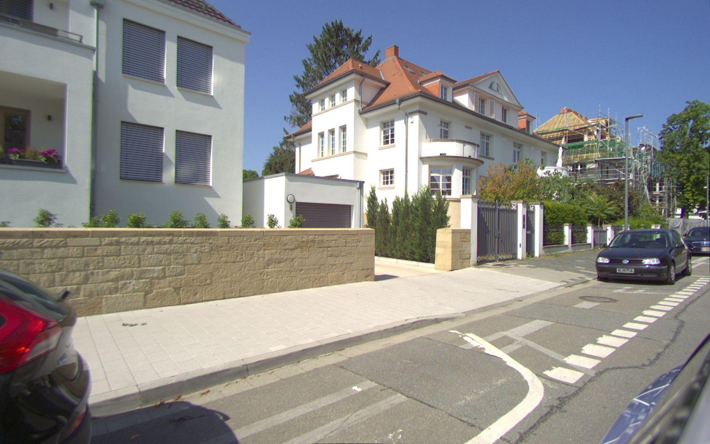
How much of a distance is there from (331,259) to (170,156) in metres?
6.84

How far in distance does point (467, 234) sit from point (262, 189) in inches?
302

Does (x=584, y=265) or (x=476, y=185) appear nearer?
(x=584, y=265)

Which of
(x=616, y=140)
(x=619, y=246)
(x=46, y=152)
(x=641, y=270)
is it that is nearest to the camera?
(x=46, y=152)

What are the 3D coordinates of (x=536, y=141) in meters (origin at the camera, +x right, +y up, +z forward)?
(15.44, 6.07, 30.53)

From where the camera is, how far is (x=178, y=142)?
12.0 metres

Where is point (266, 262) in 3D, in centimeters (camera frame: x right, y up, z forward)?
(-168, -87, 732)

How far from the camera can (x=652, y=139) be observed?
52.4 m

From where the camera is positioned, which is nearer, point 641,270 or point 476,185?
point 641,270

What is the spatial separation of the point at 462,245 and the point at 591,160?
116ft

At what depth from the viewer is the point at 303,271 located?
7898 mm

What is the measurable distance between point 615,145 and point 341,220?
3559cm

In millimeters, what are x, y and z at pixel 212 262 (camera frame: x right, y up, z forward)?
(-2511, -775, 6673)

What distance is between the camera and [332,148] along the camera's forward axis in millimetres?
26038

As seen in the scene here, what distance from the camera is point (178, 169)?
471 inches

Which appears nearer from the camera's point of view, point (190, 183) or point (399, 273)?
point (399, 273)

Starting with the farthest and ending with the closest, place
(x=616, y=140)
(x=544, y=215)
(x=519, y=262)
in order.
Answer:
(x=616, y=140) → (x=544, y=215) → (x=519, y=262)

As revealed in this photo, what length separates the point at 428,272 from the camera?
11.0 m

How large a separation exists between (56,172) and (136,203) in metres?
2.52

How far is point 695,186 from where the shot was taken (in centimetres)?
4907

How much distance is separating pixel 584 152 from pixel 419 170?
93.5 feet

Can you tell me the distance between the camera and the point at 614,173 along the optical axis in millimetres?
41718

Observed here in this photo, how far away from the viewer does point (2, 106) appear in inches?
380
